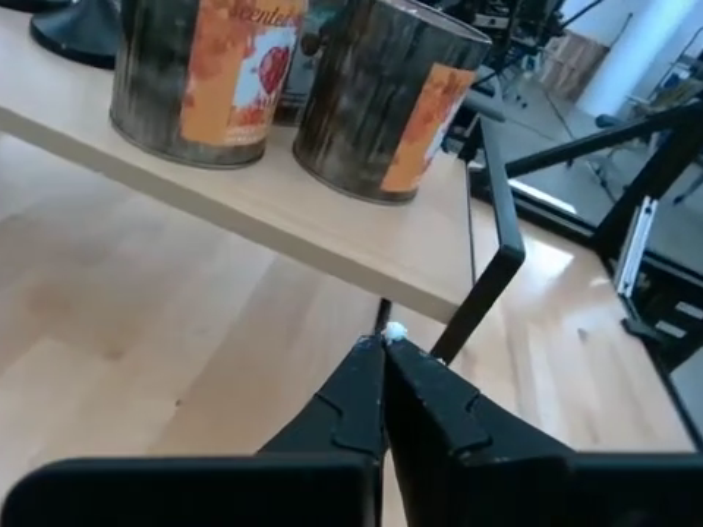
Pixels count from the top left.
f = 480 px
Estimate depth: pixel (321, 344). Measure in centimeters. About 36.4 cm from the camera.
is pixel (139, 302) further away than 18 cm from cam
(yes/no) Yes.
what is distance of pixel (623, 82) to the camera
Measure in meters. Somewhere near 4.202 m.
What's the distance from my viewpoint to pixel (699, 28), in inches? Close to 152.8 in.
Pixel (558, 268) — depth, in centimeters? The depth is 64.9 cm.
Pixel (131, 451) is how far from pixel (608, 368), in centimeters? Roughly 45.4 cm in a straight line.
